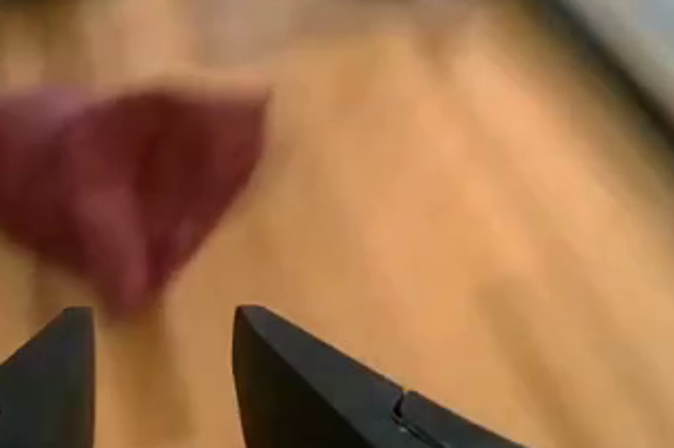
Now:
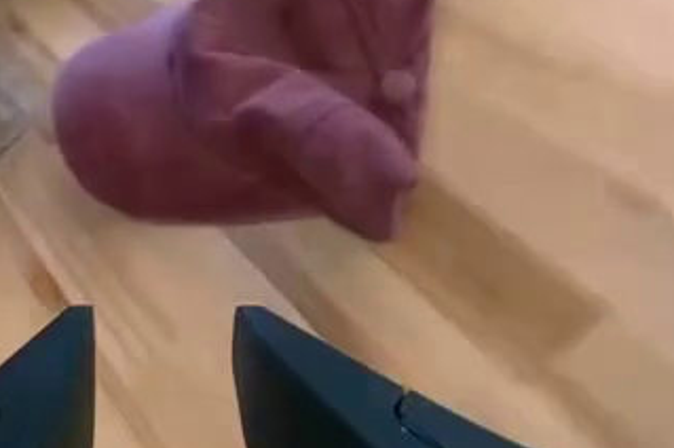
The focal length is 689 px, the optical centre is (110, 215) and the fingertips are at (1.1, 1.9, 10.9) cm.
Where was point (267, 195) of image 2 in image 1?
[65, 255]
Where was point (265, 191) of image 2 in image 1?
[65, 250]
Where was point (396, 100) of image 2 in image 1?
[170, 243]
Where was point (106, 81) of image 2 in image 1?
[13, 121]
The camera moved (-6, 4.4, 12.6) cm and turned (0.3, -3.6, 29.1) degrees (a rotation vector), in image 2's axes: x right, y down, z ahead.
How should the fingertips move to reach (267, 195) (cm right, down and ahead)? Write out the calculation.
In image 1: (65, 255)
Lens distortion: small
With the camera's turn undone = (65, 255) rotated by (-0.3, 3.6, -29.1) degrees = (133, 264)
Parallax in x = 133 − 267 = -134 px
Pixels from centre = 133 − 110 = 23 px
Depth = (focal length × move right − pixels from centre × move ahead) / parallax = (689 × (-6) − 23 × 12.6) / (-134) = (-4134 − 289.8) / (-134) = -4423.8 / (-134) = 33.0 cm
Right of the camera = (x − centre x) × depth / focal length = (267 − 110) × 33.0 / 689 = 7.5 cm
Down from the camera = (y − centre y) × depth / focal length = (195 − 215) × 33.0 / 689 = -1.0 cm
Offset = (right, down, depth) − fingertips = (7.5, -1.0, 33.0) − (1.1, 1.9, 10.9) = (6.4, -2.9, 22.1) cm
Would closing now pinch that exact spot? no
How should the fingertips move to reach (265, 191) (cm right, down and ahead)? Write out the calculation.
In image 1: (65, 250)
Lens distortion: small
With the camera's turn undone = (65, 250) rotated by (-0.3, 3.6, -29.1) degrees = (130, 260)
Parallax in x = 130 − 265 = -135 px
Pixels from centre = 130 − 110 = 20 px
Depth = (focal length × move right − pixels from centre × move ahead) / parallax = (689 × (-6) − 20 × 12.6) / (-135) = (-4134 − 252) / (-135) = -4386 / (-135) = 32.5 cm
Right of the camera = (x − centre x) × depth / focal length = (265 − 110) × 32.5 / 689 = 7.3 cm
Down from the camera = (y − centre y) × depth / focal length = (191 − 215) × 32.5 / 689 = -1.1 cm
Offset = (right, down, depth) − fingertips = (7.3, -1.1, 32.5) − (1.1, 1.9, 10.9) = (6.2, -3.0, 21.6) cm
Would closing now pinch that exact spot? no
